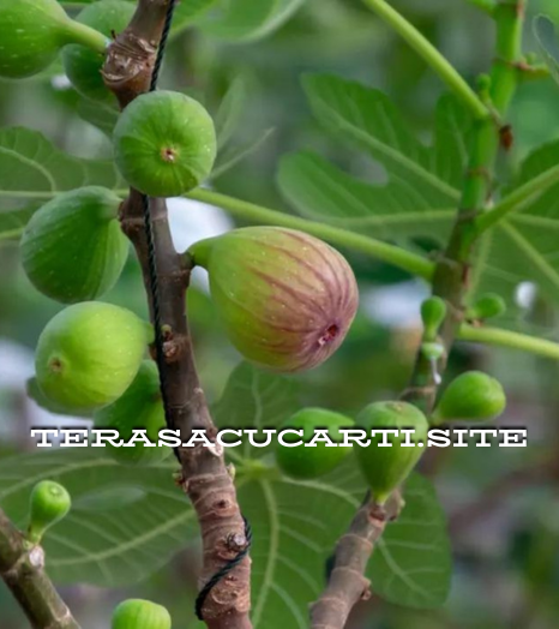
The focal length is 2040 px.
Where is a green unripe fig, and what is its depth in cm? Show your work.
Position in the image: (280, 294)
Edge pixels: (206, 239), (341, 342)
Apparent size = √((341 − 206)² + (342 − 239)²) = 170 px
Physical size ≈ 5.2 cm
Depth = focal length × physical size / apparent size = 2040 × 5.2 / 170 = 62.4 cm
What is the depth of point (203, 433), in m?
0.646
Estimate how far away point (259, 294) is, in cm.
62.4
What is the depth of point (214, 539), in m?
0.647
